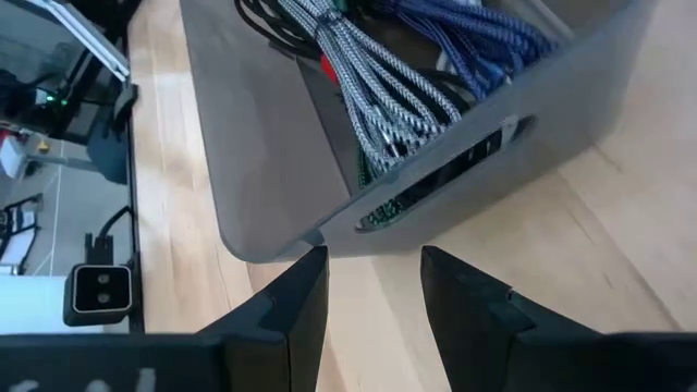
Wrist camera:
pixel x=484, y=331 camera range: 0.07 m
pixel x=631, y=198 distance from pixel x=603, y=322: 0.05 m
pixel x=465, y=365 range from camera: 0.08 m
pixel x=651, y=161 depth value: 0.13 m
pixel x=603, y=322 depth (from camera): 0.13 m
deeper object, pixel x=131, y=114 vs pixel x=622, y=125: pixel x=131, y=114
